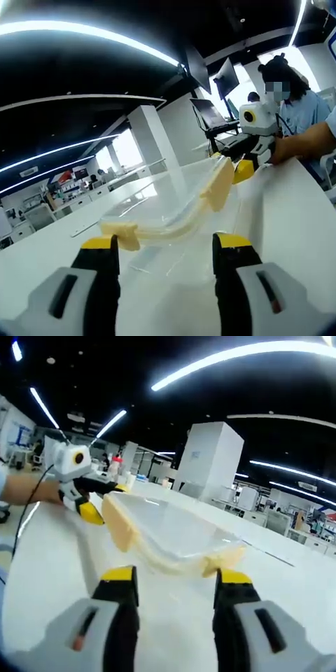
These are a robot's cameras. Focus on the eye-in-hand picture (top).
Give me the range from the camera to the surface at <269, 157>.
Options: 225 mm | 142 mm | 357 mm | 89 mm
225 mm
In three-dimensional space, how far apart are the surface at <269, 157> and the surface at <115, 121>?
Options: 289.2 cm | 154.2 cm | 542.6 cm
542.6 cm
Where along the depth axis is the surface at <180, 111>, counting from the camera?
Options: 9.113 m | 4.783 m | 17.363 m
4.783 m
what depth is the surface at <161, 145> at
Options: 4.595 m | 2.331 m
4.595 m
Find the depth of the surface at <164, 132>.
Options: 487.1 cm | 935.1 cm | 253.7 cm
487.1 cm
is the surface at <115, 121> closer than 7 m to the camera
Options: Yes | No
Yes
